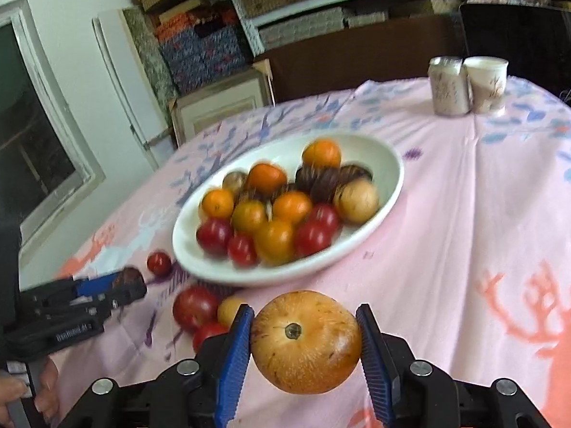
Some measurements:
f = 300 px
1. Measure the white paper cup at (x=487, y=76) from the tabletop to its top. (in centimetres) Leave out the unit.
8.2
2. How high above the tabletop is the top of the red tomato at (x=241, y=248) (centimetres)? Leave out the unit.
3.2
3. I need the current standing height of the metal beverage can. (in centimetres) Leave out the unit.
8.5
